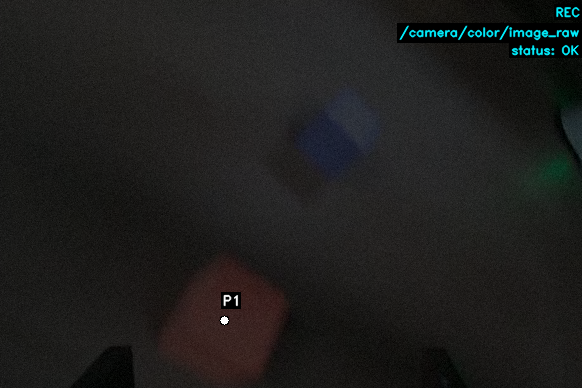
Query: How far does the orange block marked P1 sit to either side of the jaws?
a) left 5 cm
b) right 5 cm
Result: a
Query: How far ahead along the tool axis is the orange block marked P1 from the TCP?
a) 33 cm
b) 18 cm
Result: b
